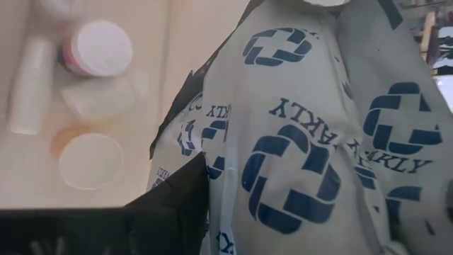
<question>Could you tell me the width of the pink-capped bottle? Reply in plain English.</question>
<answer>The pink-capped bottle is roughly 4.0 cm across.</answer>
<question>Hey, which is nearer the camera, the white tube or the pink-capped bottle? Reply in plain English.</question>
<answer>Between the white tube and the pink-capped bottle, the one that comes first in depth is the pink-capped bottle.</answer>
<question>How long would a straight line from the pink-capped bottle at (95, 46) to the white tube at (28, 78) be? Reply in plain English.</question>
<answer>A straight line from the pink-capped bottle to the white tube would be 8.1 cm long.</answer>
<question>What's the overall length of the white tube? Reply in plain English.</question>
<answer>A ruler laid along the white tube would read about 8.6 cm.</answer>
